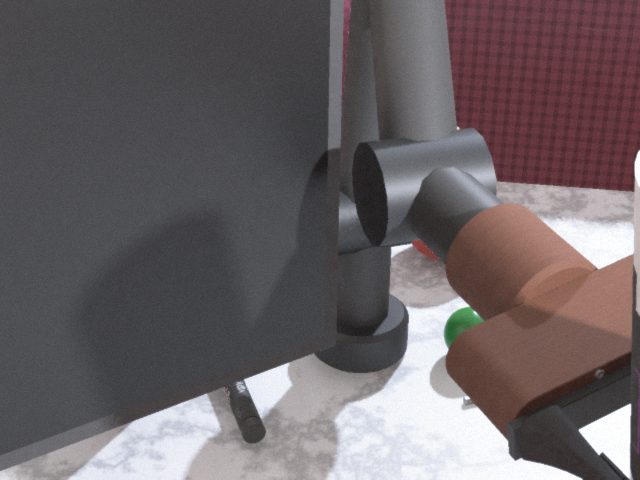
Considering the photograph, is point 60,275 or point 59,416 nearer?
point 60,275

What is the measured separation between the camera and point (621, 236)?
1.133 metres

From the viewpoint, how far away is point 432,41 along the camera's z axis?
702 millimetres

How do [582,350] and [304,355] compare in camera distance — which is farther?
[304,355]

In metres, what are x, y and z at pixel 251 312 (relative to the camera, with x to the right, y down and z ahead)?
(-0.041, 0.043, 0.729)

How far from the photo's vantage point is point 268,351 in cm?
75.1

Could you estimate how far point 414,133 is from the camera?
681mm

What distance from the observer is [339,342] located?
93.6 cm

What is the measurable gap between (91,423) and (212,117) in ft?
0.626

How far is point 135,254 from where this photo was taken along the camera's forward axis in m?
0.663

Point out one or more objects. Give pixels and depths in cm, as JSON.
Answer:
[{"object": "marker", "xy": [245, 412], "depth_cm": 88.3}]

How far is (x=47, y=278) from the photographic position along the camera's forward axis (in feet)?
2.093

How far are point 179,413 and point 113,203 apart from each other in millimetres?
305

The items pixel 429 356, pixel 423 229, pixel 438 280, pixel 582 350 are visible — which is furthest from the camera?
pixel 438 280

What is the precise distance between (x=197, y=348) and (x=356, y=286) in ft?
0.760

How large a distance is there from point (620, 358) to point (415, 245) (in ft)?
1.759

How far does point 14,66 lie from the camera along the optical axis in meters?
0.575

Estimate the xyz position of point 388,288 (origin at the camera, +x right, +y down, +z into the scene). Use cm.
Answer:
(5.3, 3.7, 94.3)
